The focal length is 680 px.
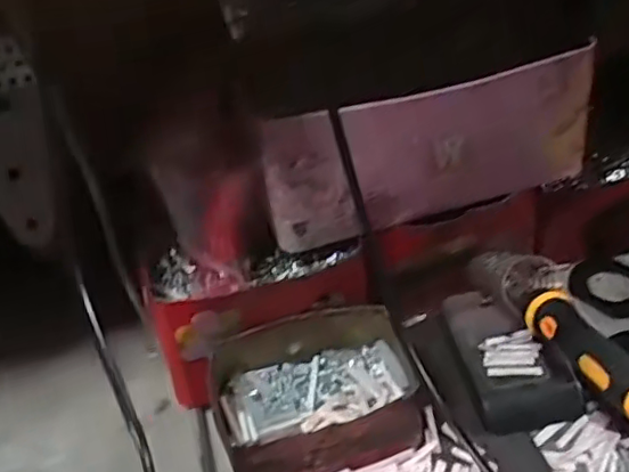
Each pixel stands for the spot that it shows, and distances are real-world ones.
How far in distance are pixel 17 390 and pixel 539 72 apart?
0.39 m

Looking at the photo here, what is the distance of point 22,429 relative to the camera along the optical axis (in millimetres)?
439

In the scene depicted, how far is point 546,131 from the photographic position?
41.0 cm

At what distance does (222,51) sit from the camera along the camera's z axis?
48.6 centimetres

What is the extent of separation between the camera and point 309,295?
16.07 inches

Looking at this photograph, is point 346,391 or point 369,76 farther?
point 369,76

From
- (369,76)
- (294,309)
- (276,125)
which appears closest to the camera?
(276,125)

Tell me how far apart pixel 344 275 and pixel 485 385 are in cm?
10.8

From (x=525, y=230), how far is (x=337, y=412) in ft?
0.60

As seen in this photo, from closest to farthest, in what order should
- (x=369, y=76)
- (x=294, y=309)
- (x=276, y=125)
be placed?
(x=276, y=125) < (x=294, y=309) < (x=369, y=76)

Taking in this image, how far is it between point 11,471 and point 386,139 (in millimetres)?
297

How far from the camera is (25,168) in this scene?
0.48 m

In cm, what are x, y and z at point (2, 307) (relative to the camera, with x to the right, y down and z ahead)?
(-21.7, 5.0, 48.7)

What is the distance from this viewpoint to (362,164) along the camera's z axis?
38.1cm

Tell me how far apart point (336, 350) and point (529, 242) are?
158 mm

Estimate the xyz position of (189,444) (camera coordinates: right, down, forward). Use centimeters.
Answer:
(-7.6, 12.7, 42.1)

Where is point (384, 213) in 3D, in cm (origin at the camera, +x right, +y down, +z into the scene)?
(4.2, -1.3, 40.3)

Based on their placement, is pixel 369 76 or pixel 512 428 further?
pixel 369 76

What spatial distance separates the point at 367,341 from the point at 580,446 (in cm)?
13.8

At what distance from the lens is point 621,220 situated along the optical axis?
18.94 inches

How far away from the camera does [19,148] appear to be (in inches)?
18.82

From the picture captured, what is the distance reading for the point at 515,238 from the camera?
0.46 m
